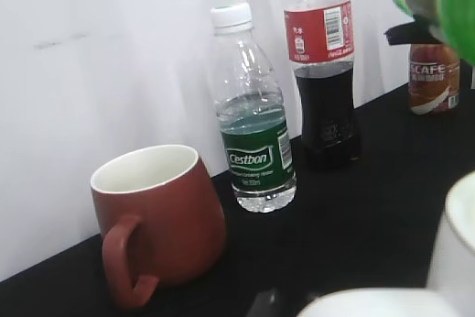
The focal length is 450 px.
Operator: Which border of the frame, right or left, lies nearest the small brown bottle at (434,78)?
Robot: right
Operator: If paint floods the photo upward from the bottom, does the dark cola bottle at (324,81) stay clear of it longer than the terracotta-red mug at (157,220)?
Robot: yes
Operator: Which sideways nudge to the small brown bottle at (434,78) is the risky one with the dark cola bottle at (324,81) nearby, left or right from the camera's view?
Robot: left
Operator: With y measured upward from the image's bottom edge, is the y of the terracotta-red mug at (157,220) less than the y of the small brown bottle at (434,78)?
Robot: yes
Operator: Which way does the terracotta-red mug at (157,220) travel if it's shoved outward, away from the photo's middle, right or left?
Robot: left
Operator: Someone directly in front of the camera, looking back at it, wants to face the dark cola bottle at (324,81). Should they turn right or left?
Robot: left
